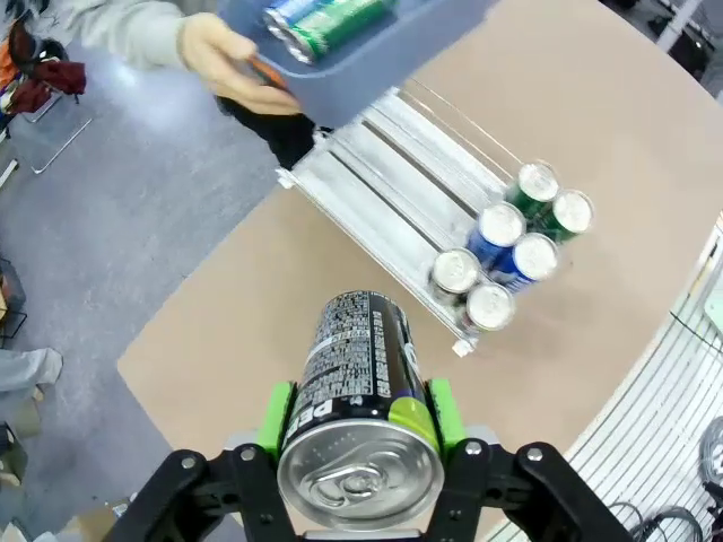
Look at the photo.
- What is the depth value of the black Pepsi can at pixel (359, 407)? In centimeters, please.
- 10.7 centimeters
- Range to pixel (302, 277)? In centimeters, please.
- 58.6 centimeters
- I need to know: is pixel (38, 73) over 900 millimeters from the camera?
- Yes
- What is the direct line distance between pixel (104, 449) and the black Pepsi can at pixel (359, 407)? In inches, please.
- 75.5 inches
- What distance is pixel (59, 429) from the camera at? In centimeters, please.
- 147.7 centimeters
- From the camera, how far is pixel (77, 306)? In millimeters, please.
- 1586 millimeters
